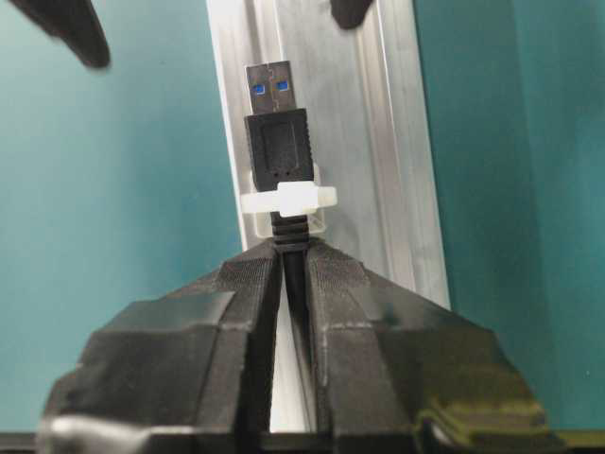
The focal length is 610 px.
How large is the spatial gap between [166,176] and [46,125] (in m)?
0.043

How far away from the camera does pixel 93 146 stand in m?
0.208

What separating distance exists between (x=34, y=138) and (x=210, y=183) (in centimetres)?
6.0

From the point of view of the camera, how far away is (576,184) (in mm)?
218

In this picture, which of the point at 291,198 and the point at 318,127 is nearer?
the point at 291,198

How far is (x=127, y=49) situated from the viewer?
0.207 meters

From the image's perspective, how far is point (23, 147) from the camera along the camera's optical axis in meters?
0.206

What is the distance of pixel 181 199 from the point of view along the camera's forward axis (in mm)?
211

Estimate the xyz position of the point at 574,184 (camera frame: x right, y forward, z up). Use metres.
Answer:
(0.098, 0.218, 0.018)

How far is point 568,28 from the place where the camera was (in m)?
0.215

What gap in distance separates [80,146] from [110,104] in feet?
0.056

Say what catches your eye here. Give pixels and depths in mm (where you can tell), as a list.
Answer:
- white ring (288, 200)
- USB cable (294, 248)
- rail (377, 142): 202 mm
- plug (277, 142): 151 mm

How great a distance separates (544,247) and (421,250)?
5.0 cm

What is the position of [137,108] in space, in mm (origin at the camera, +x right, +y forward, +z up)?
(-55, 208, 43)

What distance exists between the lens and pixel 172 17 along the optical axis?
0.679 ft

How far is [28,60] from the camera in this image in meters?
0.205

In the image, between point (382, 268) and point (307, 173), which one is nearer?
point (307, 173)
